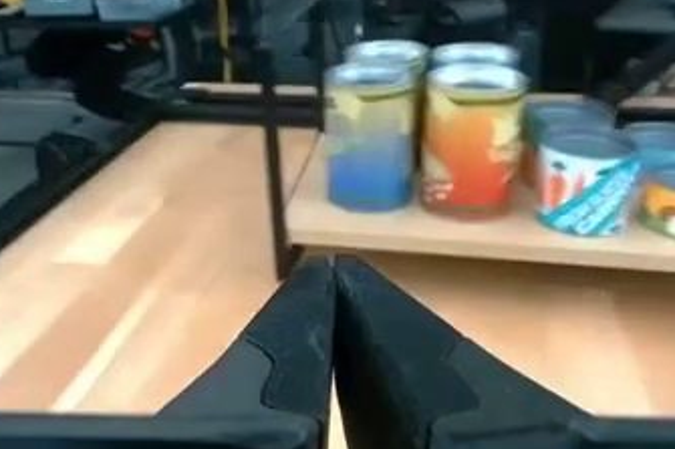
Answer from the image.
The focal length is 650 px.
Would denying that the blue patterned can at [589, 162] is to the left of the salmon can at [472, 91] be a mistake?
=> no
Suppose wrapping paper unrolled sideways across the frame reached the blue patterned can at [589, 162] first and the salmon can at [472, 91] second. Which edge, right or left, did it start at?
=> right
